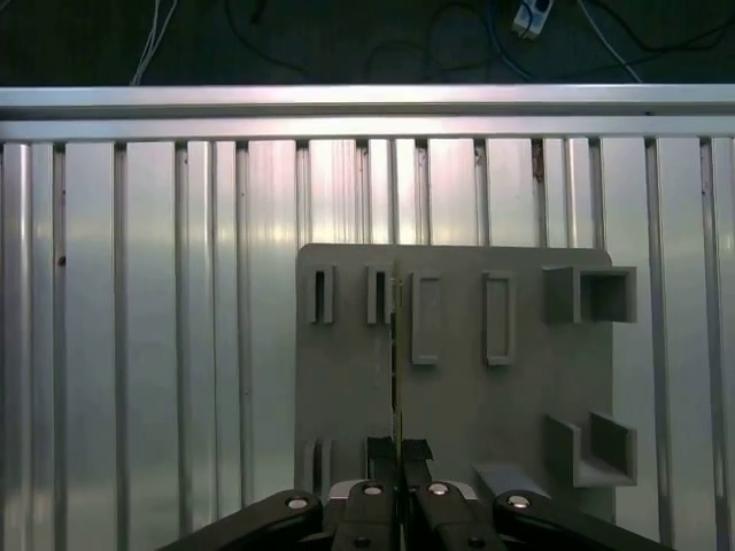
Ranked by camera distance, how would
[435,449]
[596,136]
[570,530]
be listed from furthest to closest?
[596,136], [435,449], [570,530]

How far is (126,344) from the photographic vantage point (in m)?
0.294

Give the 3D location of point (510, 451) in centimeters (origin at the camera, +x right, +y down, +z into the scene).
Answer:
(9.3, 10.9, 29.2)

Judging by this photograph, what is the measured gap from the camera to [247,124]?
30.1cm

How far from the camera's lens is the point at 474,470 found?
0.290 metres

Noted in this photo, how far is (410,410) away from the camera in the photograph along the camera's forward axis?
0.290 m

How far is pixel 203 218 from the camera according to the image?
299mm

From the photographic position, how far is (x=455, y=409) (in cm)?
29.1

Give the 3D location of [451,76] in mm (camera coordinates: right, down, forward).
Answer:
(217, -518, 1139)

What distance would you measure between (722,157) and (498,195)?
6.34 inches

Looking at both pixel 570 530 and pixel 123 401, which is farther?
pixel 123 401

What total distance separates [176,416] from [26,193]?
17.6 cm

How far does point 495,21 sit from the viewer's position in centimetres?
114.6

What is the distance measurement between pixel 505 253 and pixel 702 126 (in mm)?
168

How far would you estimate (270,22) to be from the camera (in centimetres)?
112.5

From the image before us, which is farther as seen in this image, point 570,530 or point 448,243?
point 448,243

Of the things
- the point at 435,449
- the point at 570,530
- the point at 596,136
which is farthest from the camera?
the point at 596,136

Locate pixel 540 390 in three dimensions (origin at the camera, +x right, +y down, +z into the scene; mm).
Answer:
(113, 70, 294)

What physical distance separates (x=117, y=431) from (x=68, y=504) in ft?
0.180

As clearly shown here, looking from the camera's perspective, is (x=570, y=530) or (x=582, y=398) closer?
(x=570, y=530)

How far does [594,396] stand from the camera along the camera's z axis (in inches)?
11.62

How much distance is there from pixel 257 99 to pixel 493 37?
1060 mm

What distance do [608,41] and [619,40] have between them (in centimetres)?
3.1
